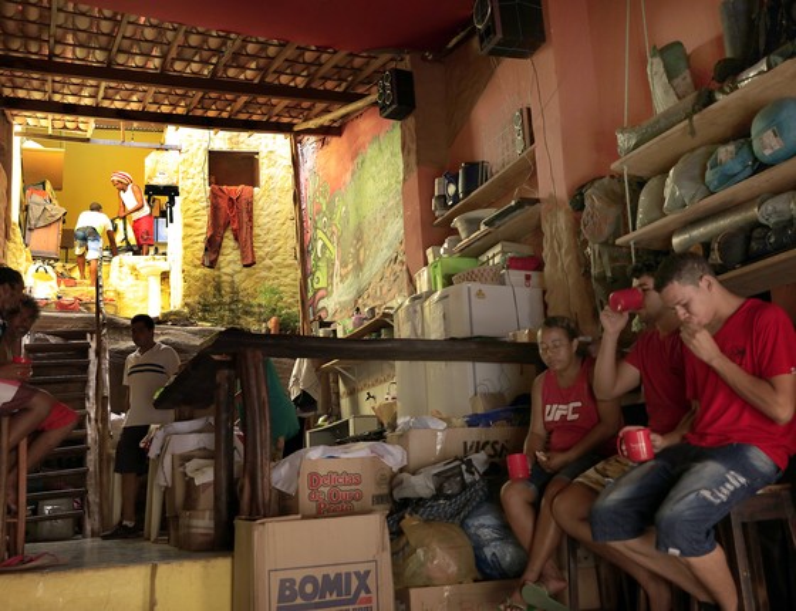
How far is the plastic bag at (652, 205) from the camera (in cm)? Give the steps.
Endpoints: (666, 174), (636, 228)
Real size ≈ 32.7 cm
Size in the image = sqrt((666 - 636)^2 + (228 - 174)^2) = 62 px
Focal length ≈ 820 px
Distance from the camera = focal length * real size / size in the image = 820 * 32.7 / 62 = 432.5 cm
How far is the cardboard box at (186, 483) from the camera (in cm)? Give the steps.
Endpoints: (177, 454), (177, 515)
Real size ≈ 33.0 cm
Size in the image = 515 - 454 = 61 px
Distance from the camera = focal length * real size / size in the image = 820 * 33.0 / 61 = 443.6 cm
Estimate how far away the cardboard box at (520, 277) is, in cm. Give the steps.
Endpoints: (502, 278), (543, 280)
Real size ≈ 28.5 cm
Size in the image = sqrt((543 - 502)^2 + (280 - 278)^2) = 41 px
Distance from the camera = focal length * real size / size in the image = 820 * 28.5 / 41 = 570.0 cm
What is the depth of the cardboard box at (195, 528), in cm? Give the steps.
Endpoints: (195, 510), (195, 551)
Real size ≈ 19.4 cm
Size in the image = 551 - 510 = 41 px
Distance from the camera = focal length * real size / size in the image = 820 * 19.4 / 41 = 388.0 cm
